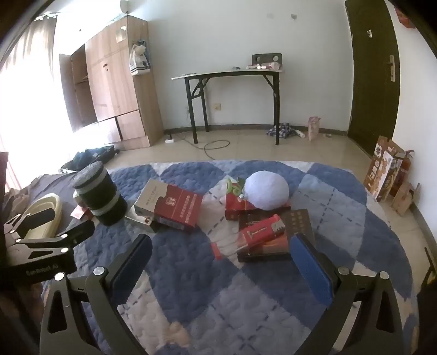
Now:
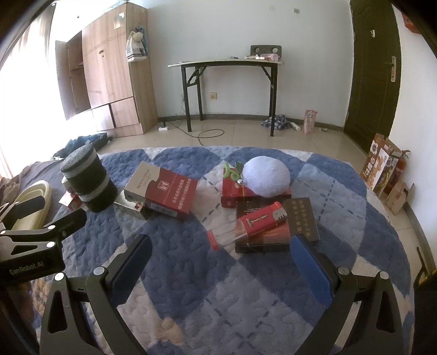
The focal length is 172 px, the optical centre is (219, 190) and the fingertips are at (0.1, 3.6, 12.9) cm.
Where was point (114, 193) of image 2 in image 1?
[124, 208]
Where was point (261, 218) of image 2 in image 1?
[261, 230]
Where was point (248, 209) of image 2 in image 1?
[249, 222]
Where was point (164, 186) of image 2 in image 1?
[171, 202]
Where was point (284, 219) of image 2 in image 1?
[282, 230]
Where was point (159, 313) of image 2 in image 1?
[168, 318]
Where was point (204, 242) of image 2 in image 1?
[209, 253]
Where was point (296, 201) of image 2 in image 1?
[294, 213]
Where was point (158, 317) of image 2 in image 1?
[166, 321]
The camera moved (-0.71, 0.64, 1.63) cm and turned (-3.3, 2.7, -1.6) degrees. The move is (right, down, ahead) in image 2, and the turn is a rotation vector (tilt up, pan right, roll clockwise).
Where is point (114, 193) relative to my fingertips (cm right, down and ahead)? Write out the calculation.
In image 1: (124, 208)
Lens distortion: too large to triangulate
Estimated depth ≈ 26.7 cm
Right of the camera ≈ -18.9 cm
Down from the camera ≈ 0.6 cm
From the fingertips = (right, down, depth) - fingertips = (-18.9, 0.6, 26.7) - (0.1, 3.6, 12.9) = (-19.0, -3.0, 13.8) cm
Between the fingers? no
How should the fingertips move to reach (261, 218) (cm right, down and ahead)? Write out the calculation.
In image 1: (261, 230)
Lens distortion: small
Without the rotation = (261, 230) rotated by (3.3, -2.7, 1.6) degrees = (251, 220)
Parallax in x = 251 - 261 = -10 px
Pixels from centre = 251 - 219 = 32 px
Depth = (focal length × move right - pixels from centre × move ahead) / parallax = (172 × (-0.71) - 32 × 1.63) / (-10) = (-122.12 - 52.16) / (-10) = -174.28 / (-10) = 17.4 cm
Right of the camera ≈ 4.4 cm
Down from the camera ≈ 3.0 cm
From the fingertips = (right, down, depth) - fingertips = (4.4, 3.0, 17.4) - (0.1, 3.6, 12.9) = (4.3, -0.6, 4.5) cm
Between the fingers? no
